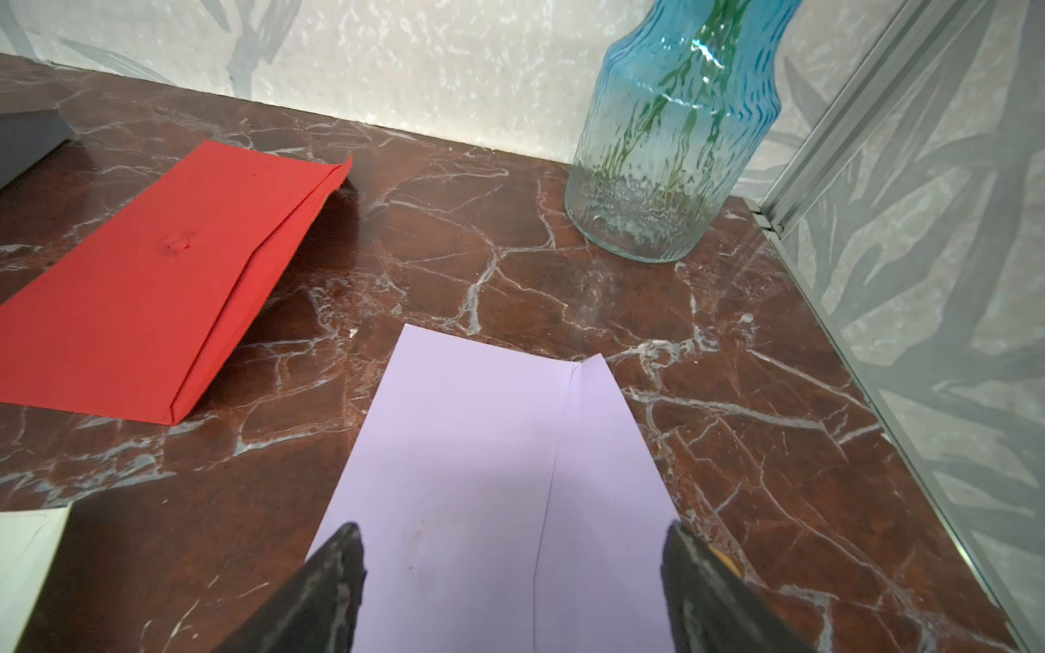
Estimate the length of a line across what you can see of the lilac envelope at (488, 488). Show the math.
Real size ≈ 16.1 cm
Opposite edges: (336, 488), (666, 488)
Apparent size = 666 - 336 = 330 px
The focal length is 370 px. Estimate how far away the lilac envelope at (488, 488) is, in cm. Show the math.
Distance from the camera = focal length × real size / apparent size = 370 × 16.1 / 330 = 18.1 cm
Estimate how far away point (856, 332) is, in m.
0.348
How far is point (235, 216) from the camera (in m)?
0.255
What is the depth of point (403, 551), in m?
0.156
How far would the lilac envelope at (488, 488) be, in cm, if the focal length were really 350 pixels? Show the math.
Distance from the camera = focal length × real size / apparent size = 350 × 16.1 / 330 = 17.1 cm
